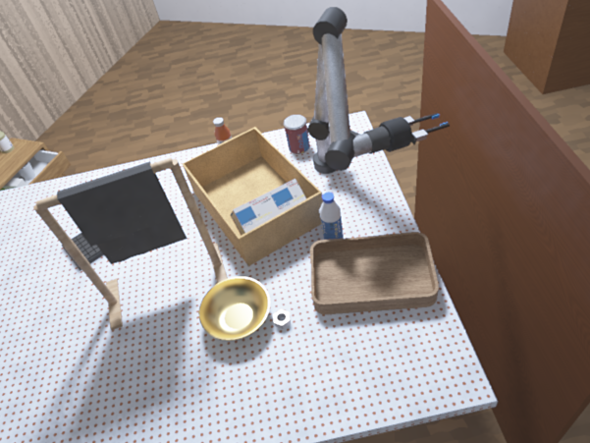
The z-distance from the camera to the surface at (465, 33) is 1.29 metres.
In camera coordinates, the nut @ (284, 322) has a depth of 1.19 metres.
The estimated depth of the bottle @ (331, 217) from the camera is 1.25 metres.
The direct distance between the bottle @ (331, 217) and the box @ (267, 206) works out to 0.19 metres.
The surface at (258, 171) and the nut @ (284, 322) are 0.58 metres apart.
The range from the camera to the surface at (258, 171) is 1.59 metres.
The straight-line distance between the surface at (103, 244) and the bowl @ (234, 308) is 0.36 metres.
The straight-line distance between the surface at (292, 170) and the surface at (322, 93) is 0.24 metres.
